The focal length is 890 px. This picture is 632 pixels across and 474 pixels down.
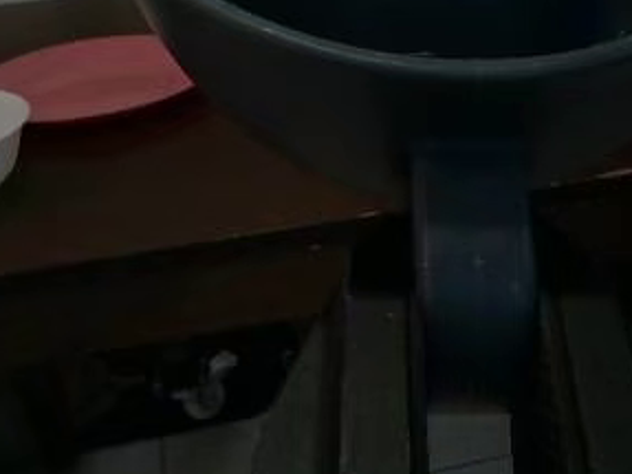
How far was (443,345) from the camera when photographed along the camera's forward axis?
3.42 inches

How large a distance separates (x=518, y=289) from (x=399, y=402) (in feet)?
0.06

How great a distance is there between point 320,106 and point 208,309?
0.45 m

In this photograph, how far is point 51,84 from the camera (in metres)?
0.77

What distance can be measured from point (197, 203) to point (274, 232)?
6.2 centimetres

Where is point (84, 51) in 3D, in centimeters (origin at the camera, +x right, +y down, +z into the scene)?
(-21.0, -17.1, 81.5)

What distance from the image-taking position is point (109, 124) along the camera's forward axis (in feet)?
2.22

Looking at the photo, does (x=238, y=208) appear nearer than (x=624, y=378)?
No

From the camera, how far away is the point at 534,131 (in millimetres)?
91

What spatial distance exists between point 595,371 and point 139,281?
0.45 metres

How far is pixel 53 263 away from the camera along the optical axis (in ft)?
1.63

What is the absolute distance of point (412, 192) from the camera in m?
0.09

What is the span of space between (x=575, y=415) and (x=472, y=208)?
23 millimetres

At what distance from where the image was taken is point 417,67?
0.269 ft

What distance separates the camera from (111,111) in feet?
2.16

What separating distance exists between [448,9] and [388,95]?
0.08m

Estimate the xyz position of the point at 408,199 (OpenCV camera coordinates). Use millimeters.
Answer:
(11, -5, 103)

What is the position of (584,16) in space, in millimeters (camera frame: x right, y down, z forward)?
(52, -43, 167)

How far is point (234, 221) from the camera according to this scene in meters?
0.52
